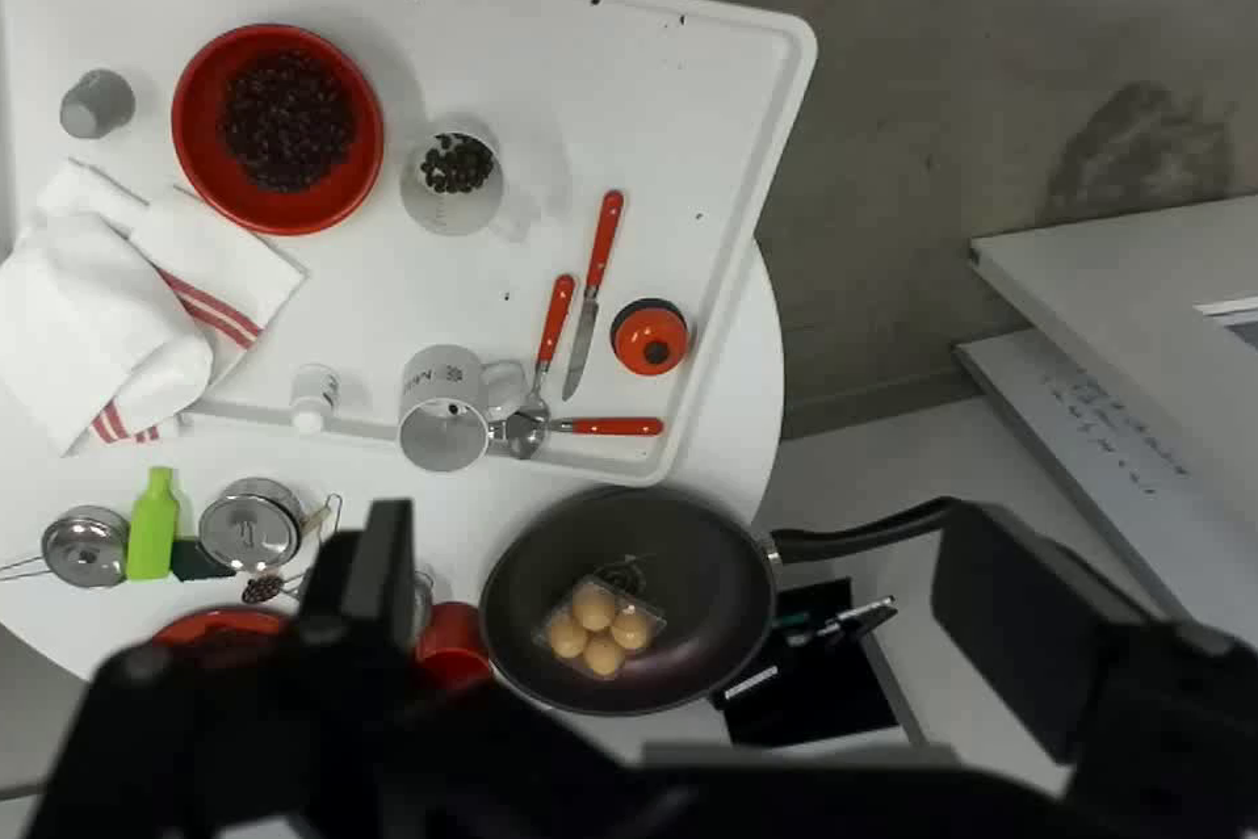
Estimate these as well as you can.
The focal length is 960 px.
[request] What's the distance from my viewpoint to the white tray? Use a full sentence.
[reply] From where the picture was taken, the white tray is about 798 mm away.
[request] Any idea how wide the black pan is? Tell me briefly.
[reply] The breadth of the black pan is about 311 mm.
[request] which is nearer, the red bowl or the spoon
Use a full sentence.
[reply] In the comparison between the red bowl and the spoon, the closer to the camera is the red bowl.
